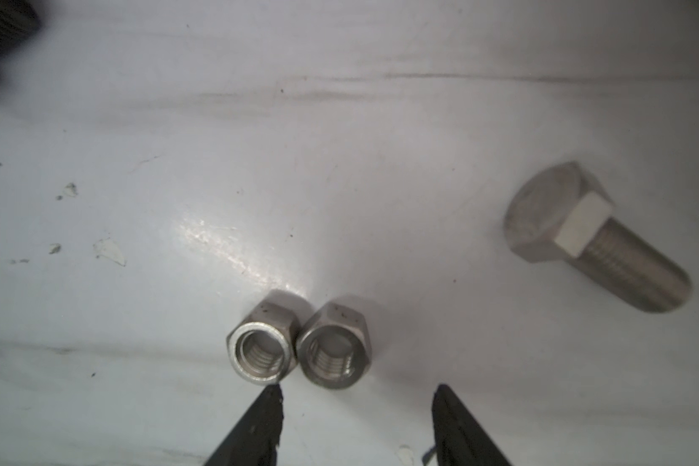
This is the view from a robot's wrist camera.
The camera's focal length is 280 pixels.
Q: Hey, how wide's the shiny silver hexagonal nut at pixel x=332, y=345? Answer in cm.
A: Approximately 2.6 centimetres.
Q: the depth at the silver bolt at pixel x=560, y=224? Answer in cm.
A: Somewhere near 6.9 centimetres.
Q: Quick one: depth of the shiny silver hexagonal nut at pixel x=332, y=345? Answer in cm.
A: I'd estimate 10.2 centimetres.
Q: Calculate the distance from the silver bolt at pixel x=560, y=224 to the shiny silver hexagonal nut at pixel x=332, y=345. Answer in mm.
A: I get 78 millimetres.
